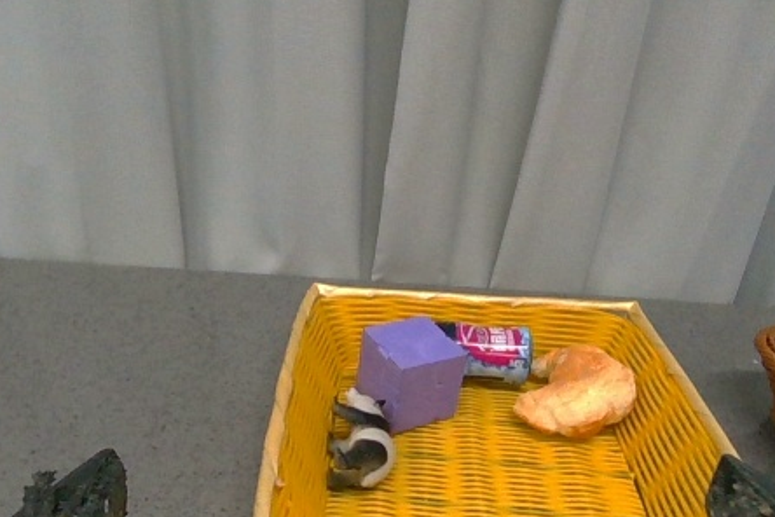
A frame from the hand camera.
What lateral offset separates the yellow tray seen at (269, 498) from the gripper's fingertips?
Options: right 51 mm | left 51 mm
left 51 mm
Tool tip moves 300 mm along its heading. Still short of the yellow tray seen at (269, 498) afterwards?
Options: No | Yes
No
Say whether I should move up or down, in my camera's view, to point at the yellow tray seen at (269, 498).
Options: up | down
down
